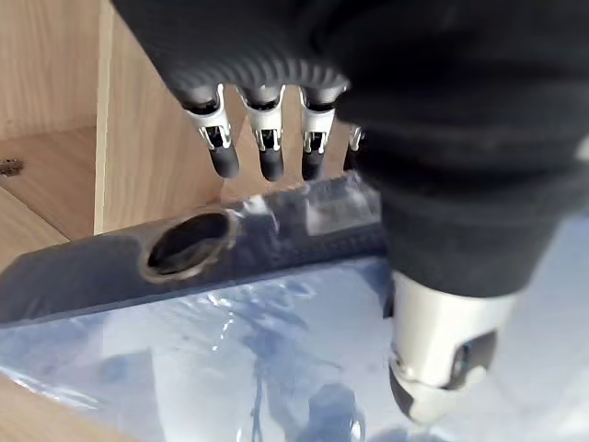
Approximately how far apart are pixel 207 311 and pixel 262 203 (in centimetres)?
4.4

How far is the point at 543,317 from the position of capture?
0.349 ft

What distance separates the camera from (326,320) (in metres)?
0.10

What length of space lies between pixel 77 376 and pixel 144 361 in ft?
0.12

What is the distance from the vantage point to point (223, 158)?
0.550 feet

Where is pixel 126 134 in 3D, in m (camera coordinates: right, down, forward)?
(-0.228, -0.120, 0.363)

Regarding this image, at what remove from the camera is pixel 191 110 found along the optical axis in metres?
0.12

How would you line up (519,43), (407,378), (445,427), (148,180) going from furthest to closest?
(148,180)
(445,427)
(407,378)
(519,43)

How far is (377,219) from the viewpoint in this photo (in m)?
0.09

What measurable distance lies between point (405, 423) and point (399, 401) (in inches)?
3.82

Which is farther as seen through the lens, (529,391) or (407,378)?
(529,391)

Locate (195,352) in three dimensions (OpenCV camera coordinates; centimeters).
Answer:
(-4.2, 4.9, 11.1)

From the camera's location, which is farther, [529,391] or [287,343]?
[529,391]

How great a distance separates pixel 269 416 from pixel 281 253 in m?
0.12

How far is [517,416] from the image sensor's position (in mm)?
152

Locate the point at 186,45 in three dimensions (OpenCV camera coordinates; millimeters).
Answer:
(-24, -38, 58)

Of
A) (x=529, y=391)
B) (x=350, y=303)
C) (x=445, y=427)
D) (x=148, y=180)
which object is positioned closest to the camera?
(x=350, y=303)

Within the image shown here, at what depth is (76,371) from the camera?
0.413 ft

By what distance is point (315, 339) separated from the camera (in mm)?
102

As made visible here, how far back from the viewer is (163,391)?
13.7 cm

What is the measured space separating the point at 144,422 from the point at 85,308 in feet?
0.32

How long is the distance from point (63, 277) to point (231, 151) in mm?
102
